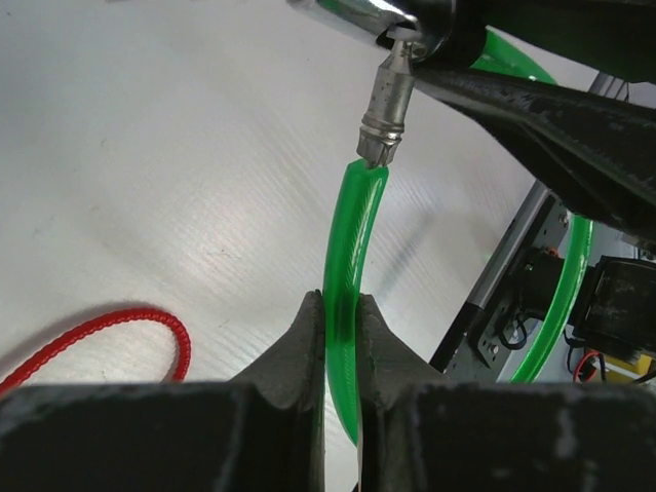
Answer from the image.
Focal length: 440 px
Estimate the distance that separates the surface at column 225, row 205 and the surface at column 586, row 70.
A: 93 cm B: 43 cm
B
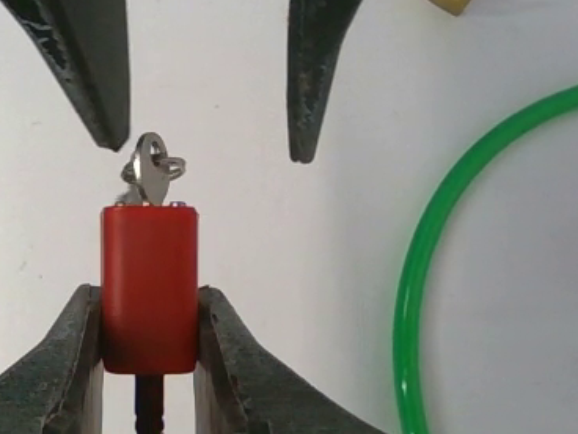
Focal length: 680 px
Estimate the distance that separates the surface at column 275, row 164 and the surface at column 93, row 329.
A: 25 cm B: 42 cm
A
